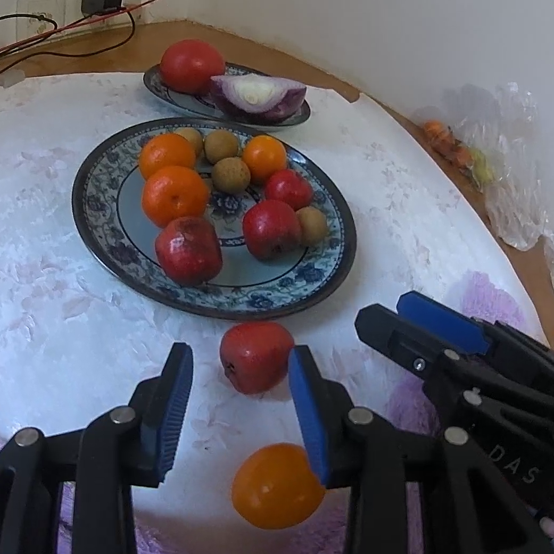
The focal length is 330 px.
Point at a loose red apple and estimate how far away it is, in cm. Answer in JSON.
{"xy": [255, 356], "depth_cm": 12.4}
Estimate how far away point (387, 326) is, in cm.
12.8
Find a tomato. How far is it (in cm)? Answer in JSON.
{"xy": [191, 63], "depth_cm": 26.5}
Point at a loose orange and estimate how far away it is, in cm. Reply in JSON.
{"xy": [276, 487], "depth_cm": 9.3}
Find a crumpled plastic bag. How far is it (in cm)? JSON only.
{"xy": [502, 162], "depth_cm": 33.3}
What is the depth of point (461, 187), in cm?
39.2
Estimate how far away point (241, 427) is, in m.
0.130
